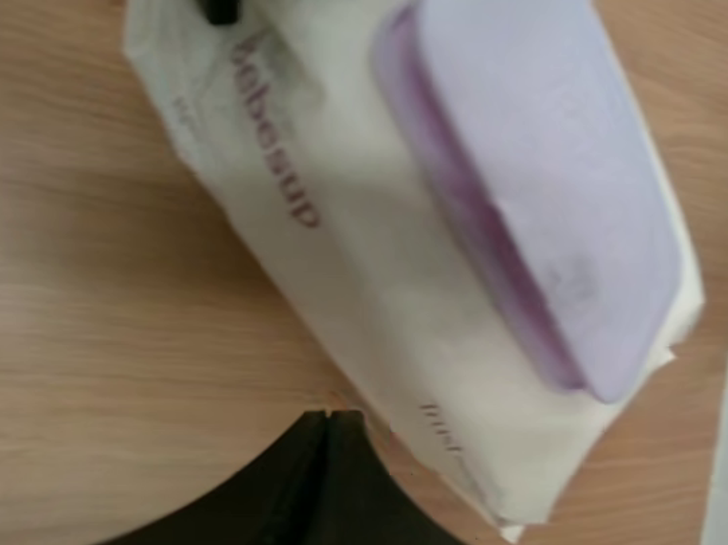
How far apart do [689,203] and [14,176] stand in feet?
0.96

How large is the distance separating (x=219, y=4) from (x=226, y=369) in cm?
11.1

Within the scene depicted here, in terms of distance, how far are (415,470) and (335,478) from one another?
0.14 metres

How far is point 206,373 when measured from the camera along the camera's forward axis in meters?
0.18

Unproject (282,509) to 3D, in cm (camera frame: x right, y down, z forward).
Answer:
(-1.1, 3.2, 7.0)

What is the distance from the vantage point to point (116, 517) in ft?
0.56

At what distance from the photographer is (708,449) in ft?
0.93

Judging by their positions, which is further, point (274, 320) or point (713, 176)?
point (713, 176)

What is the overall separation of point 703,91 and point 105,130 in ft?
0.92

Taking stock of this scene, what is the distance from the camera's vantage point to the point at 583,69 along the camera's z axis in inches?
5.05

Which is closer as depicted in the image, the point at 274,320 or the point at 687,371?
the point at 274,320

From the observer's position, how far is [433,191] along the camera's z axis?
0.12 meters

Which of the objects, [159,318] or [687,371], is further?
[687,371]

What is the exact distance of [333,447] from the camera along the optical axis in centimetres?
9.8

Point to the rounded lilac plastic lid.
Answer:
(539, 188)

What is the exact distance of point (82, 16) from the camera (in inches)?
6.26

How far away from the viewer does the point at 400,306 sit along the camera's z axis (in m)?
0.13

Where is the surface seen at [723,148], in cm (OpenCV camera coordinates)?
(19.5, -6.8, 27.2)
